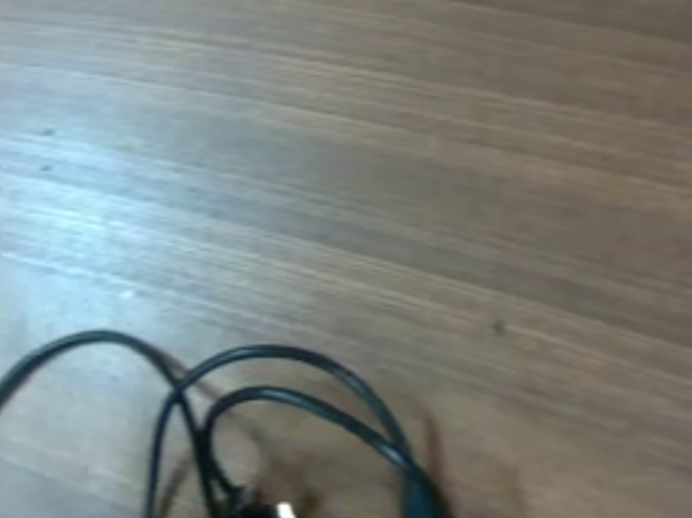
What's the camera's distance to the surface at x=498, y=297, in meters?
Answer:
About 0.404m.
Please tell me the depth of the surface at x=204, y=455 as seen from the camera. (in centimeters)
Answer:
About 41.8cm.
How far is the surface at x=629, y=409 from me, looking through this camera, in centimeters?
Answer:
About 38.4cm.
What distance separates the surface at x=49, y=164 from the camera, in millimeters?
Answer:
About 471mm.
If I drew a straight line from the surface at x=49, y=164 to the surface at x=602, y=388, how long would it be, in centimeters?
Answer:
About 30.8cm.
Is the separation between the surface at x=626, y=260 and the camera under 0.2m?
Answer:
No.
